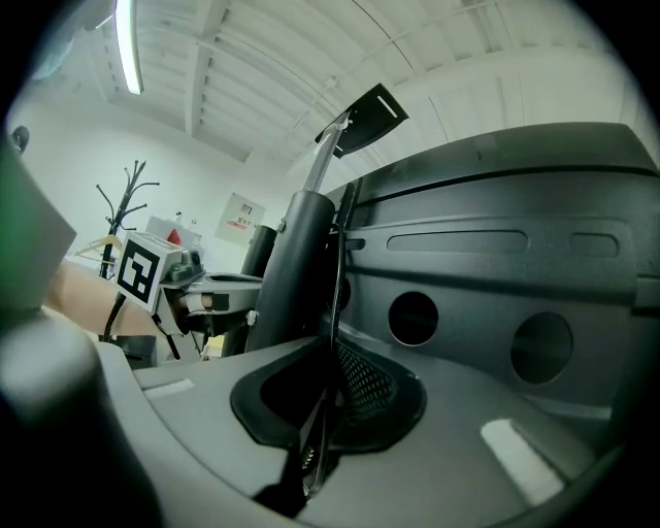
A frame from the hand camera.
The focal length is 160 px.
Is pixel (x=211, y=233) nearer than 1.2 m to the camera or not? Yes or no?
No
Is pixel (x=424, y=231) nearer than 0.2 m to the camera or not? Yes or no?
Yes
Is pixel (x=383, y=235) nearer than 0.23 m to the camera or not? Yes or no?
Yes
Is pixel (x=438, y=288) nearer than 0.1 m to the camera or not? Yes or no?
Yes
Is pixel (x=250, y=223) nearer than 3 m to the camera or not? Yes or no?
Yes
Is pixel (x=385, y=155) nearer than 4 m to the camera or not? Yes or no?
Yes
